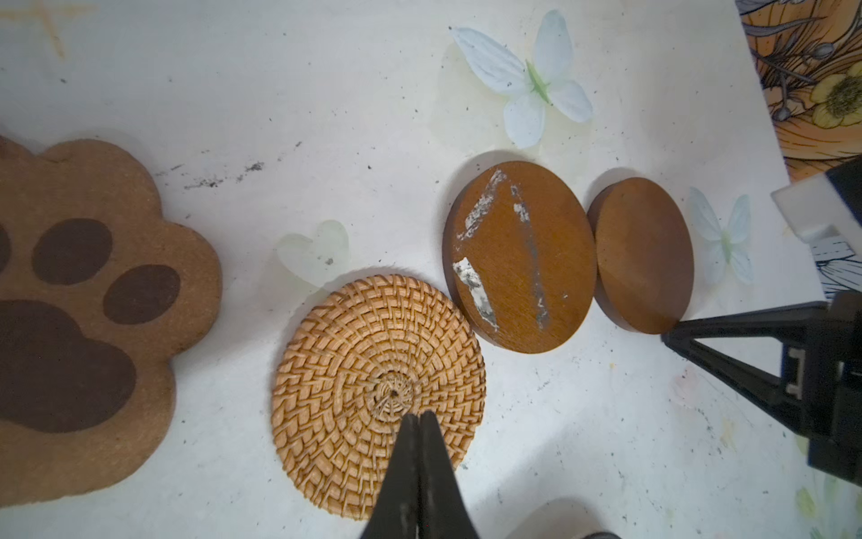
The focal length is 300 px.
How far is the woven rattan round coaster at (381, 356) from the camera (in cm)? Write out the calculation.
Physical size ≈ 10.6 cm
Edge pixels: (277, 448), (473, 333)
Apparent size = √((473 − 277)² + (448 − 333)²) = 227 px
Depth = focal length × physical size / apparent size = 300 × 10.6 / 227 = 14.0 cm
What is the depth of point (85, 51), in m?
0.123
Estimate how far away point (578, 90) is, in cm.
22.9
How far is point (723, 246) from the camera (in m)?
0.283
